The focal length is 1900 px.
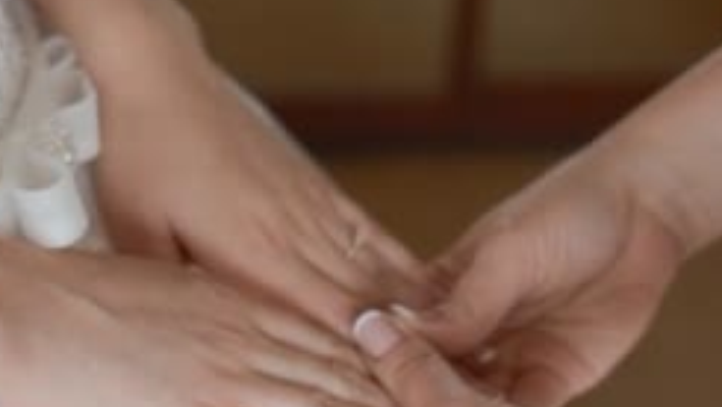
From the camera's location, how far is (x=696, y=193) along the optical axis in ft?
3.43

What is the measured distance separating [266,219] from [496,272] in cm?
12

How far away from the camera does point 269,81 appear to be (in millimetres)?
2307

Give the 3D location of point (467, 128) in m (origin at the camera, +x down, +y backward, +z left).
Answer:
(-0.09, -2.30, -0.13)

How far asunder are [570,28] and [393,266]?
1.40 meters

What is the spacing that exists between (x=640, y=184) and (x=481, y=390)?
0.17 metres

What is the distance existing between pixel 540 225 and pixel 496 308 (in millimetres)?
53

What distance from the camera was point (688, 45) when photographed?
7.77ft

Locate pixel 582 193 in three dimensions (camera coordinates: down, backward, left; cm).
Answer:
(-1, -103, -12)

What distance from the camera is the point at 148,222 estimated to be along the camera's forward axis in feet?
3.16

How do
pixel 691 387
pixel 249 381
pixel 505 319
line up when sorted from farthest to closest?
pixel 691 387
pixel 505 319
pixel 249 381

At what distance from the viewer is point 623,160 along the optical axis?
1.04m

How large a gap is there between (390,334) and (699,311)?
122 centimetres

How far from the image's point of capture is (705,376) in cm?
200

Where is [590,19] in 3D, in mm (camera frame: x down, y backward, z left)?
(-226, -2360, -282)

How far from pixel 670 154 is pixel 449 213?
1142 mm

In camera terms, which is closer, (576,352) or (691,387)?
(576,352)

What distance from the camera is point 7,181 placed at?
876mm

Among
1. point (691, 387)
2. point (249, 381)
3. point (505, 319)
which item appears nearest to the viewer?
point (249, 381)

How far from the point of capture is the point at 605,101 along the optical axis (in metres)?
2.31

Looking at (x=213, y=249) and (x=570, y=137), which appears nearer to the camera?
(x=213, y=249)

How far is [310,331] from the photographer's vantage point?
0.91 meters
